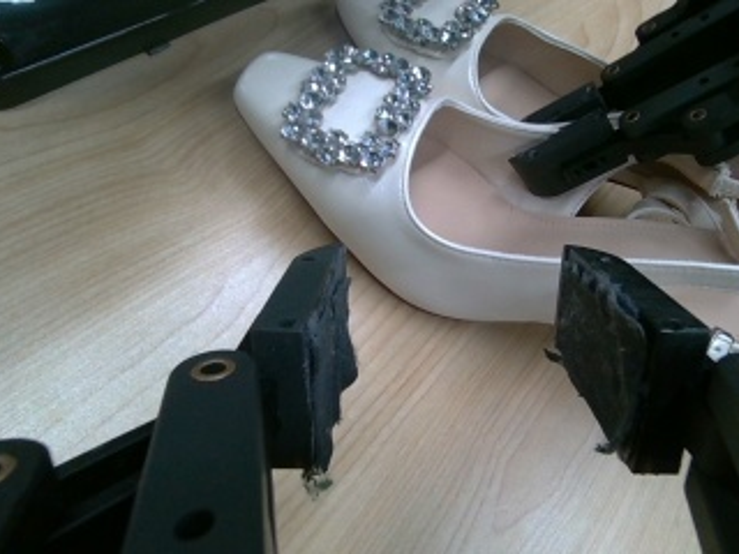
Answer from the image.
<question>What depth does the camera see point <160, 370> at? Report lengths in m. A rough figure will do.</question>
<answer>0.16</answer>
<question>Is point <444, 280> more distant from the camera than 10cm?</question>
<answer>Yes</answer>
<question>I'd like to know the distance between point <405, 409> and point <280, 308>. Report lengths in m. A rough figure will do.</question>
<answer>0.11</answer>
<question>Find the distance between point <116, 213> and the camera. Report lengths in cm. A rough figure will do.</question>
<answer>18</answer>
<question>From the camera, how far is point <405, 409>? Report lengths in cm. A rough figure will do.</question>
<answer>18</answer>
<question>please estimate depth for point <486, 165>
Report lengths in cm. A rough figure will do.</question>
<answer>21</answer>
